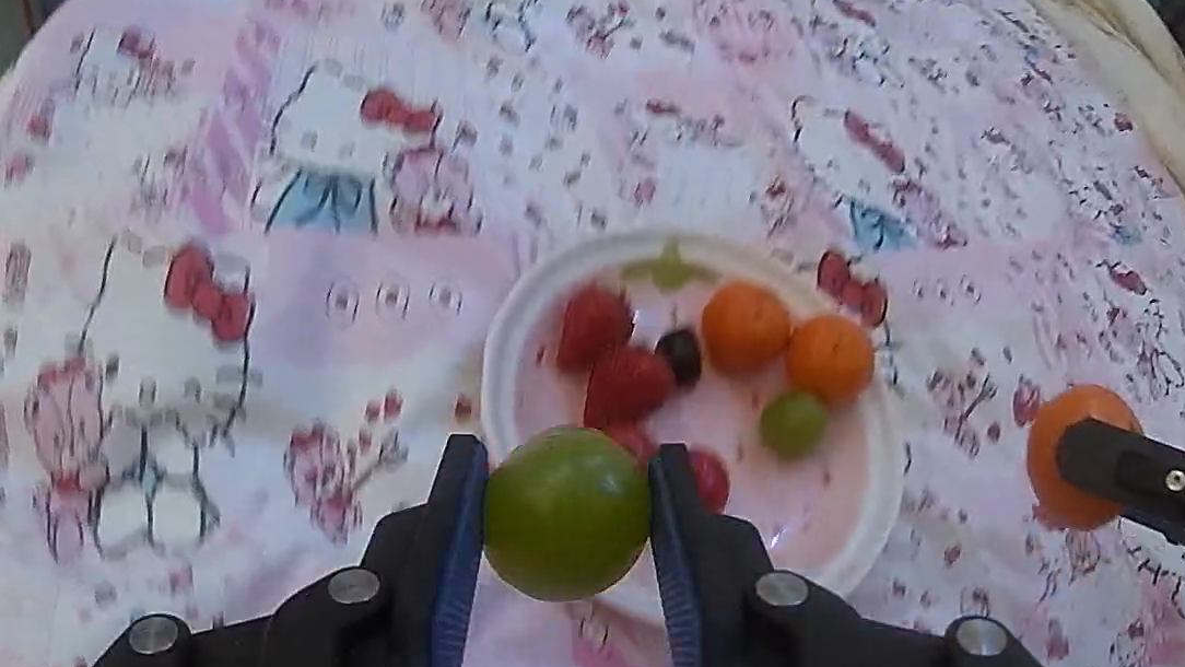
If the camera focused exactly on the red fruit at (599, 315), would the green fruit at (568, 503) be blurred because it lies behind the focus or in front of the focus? in front of the focus
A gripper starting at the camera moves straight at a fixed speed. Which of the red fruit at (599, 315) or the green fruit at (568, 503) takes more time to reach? the red fruit
